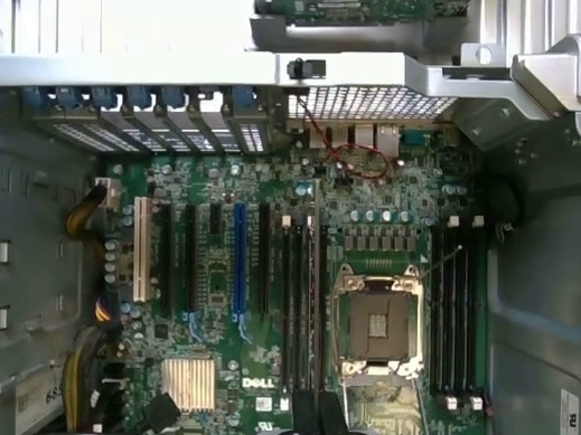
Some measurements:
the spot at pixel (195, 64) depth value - 22.6cm
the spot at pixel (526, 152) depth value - 30.8cm
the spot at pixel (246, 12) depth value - 40.3cm
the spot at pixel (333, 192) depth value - 37.6cm
